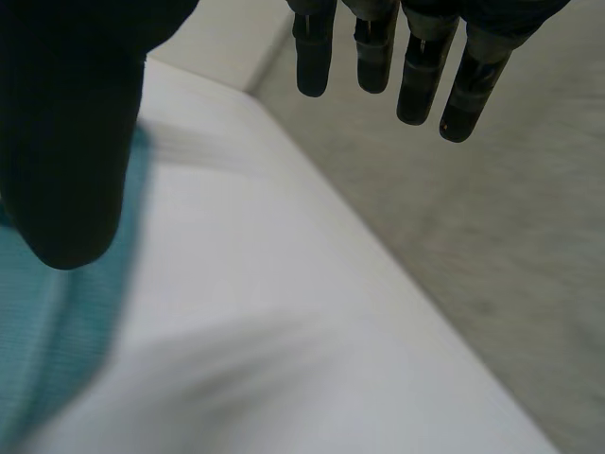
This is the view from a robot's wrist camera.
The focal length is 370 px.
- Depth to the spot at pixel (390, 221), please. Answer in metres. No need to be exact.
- 0.77 metres
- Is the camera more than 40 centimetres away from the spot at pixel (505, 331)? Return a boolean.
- True
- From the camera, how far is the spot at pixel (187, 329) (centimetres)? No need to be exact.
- 34 centimetres
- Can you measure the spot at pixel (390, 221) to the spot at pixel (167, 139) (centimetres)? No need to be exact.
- 46 centimetres
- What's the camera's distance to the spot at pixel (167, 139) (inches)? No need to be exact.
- 22 inches
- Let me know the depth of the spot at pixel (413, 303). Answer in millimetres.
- 678 millimetres
